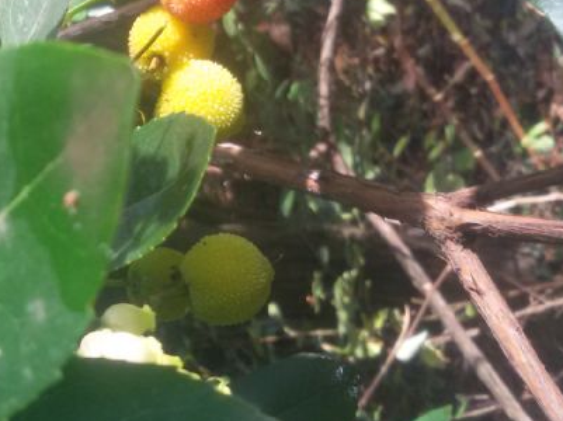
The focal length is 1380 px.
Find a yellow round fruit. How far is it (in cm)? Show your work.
Location: (226, 278)
Edge pixels: (207, 237), (246, 320)
Size in the image = √((246 - 207)² + (320 - 237)²) = 92 px
Real size ≈ 2.0 cm
Depth = focal length × real size / size in the image = 1380 × 2.0 / 92 = 30.0 cm
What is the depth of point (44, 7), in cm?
25.1
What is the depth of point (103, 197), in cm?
17.0
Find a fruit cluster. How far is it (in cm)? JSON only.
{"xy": [191, 37], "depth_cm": 34.9}
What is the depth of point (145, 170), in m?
0.22
